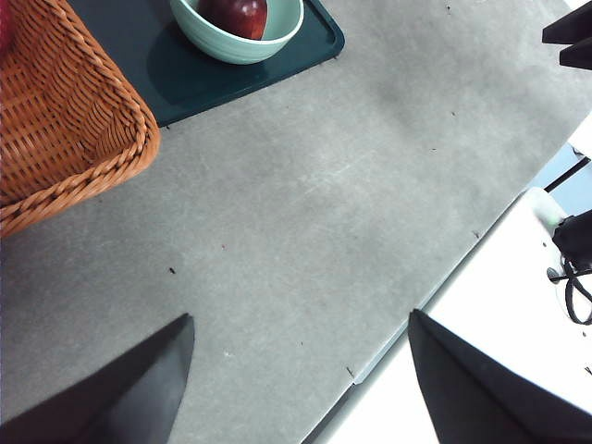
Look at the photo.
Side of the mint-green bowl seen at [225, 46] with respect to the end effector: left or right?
left
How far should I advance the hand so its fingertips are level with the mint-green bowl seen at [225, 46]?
10.6 inches
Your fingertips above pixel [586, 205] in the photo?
no
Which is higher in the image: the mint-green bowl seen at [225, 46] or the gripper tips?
the mint-green bowl seen at [225, 46]
